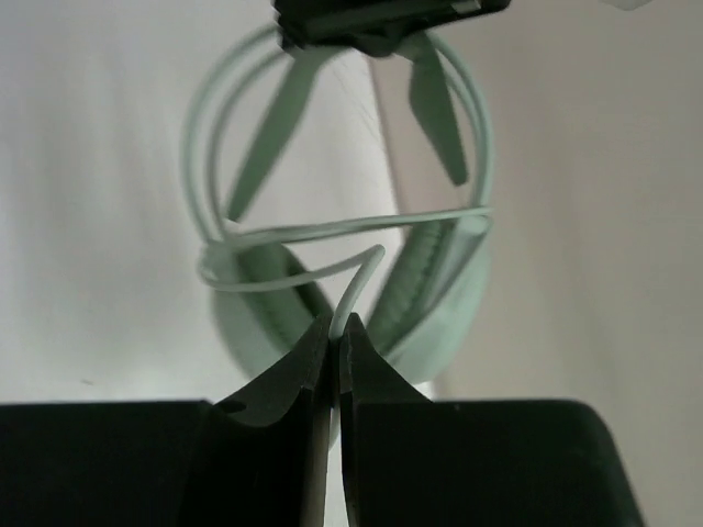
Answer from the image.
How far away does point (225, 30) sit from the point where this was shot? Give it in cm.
59 cm
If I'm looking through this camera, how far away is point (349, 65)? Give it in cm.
74 cm
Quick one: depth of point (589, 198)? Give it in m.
0.53 m
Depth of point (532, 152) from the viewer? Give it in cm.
57 cm
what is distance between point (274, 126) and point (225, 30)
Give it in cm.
46 cm
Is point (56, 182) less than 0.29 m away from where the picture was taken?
no
